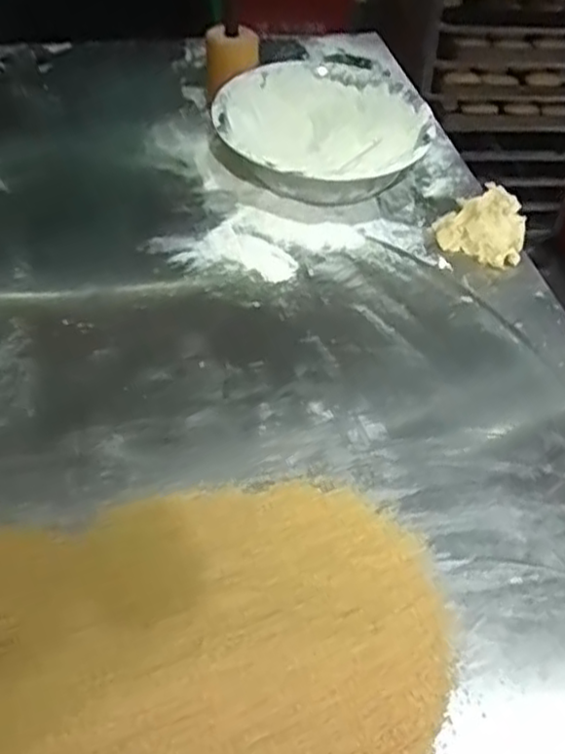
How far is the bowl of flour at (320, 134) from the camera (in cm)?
99.6
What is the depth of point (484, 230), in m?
0.905
